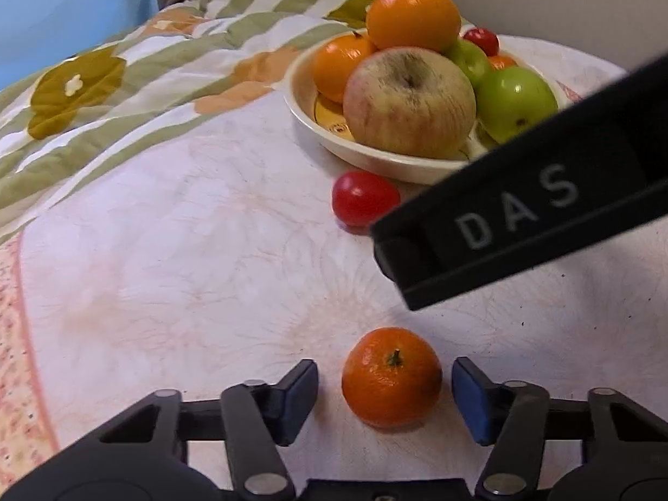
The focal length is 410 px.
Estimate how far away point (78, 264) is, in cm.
19.5
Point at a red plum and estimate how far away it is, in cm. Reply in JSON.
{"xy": [366, 197], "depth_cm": 20.3}
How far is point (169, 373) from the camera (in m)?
0.165
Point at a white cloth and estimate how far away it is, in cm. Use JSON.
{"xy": [175, 253], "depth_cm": 20.3}
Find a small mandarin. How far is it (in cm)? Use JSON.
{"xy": [391, 376], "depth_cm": 14.2}
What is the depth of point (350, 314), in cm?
18.8
